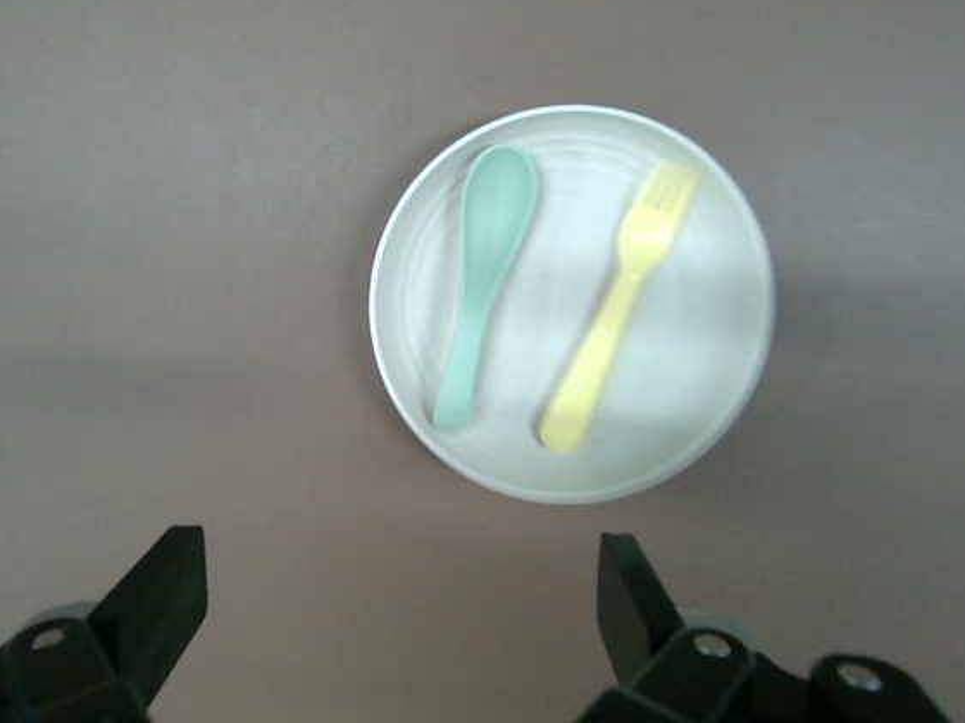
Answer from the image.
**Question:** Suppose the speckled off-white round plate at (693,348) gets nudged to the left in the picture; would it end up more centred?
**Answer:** yes

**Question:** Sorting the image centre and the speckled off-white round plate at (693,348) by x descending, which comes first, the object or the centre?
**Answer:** the object

